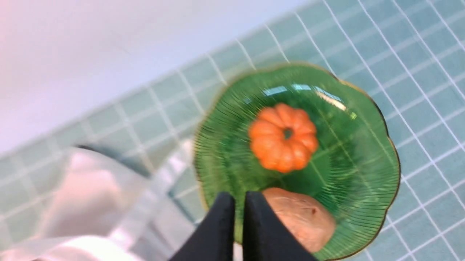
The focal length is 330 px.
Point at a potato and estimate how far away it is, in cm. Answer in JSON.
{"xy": [301, 218], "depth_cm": 36.1}
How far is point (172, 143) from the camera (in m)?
0.441
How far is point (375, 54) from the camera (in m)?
0.489
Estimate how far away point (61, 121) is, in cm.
42.6
